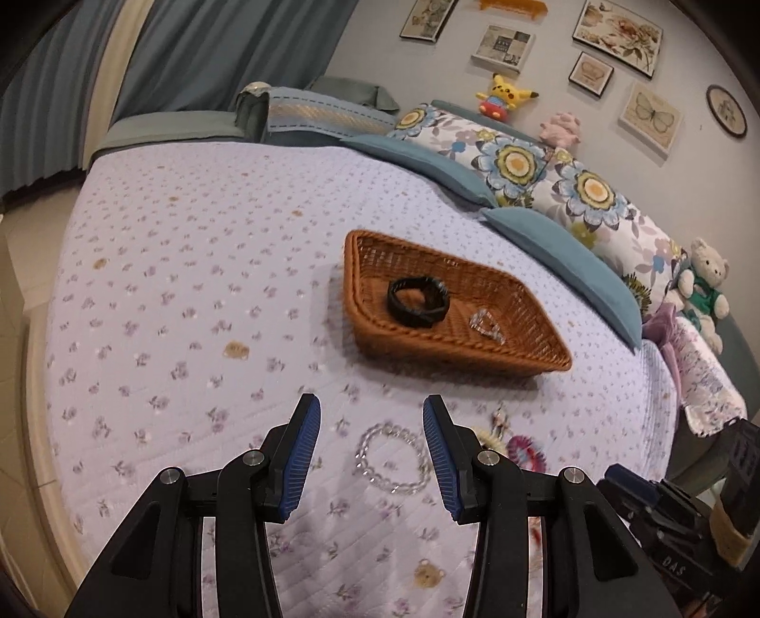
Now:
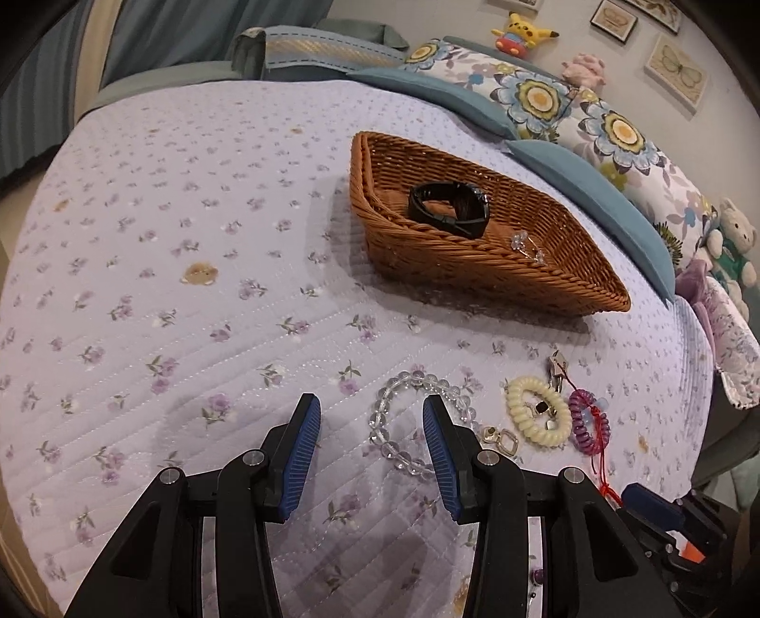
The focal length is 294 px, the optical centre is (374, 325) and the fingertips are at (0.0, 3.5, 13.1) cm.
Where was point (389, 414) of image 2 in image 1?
[369, 450]
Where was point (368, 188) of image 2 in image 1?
[356, 294]
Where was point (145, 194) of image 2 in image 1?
[179, 271]
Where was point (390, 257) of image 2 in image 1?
[371, 343]
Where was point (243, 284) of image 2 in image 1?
[269, 360]
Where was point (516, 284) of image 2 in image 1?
[466, 359]
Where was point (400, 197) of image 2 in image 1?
[381, 286]
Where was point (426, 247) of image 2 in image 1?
[394, 341]
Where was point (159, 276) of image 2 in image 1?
[204, 350]
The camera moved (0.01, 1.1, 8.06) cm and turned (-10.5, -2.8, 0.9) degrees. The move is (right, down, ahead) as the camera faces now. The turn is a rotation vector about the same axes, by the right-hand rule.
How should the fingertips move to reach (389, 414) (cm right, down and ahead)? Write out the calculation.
In image 1: (369, 450)
Lens distortion: too large to triangulate
Estimated depth ≈ 14.0 cm
Right of the camera ≈ 0.8 cm
Down from the camera ≈ 4.4 cm
Offset = (right, down, depth) - fingertips = (0.8, 4.4, 14.0) - (0.0, 3.5, 13.1) = (0.8, 0.9, 0.9) cm
Between the fingers? maybe
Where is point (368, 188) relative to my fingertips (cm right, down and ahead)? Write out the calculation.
In image 1: (356, 294)
Lens distortion: too large to triangulate
Estimated depth ≈ 16.5 cm
Right of the camera ≈ -0.3 cm
Down from the camera ≈ -8.3 cm
Offset = (right, down, depth) - fingertips = (-0.3, -8.3, 16.5) - (0.0, 3.5, 13.1) = (-0.3, -11.8, 3.4) cm
Between the fingers? no
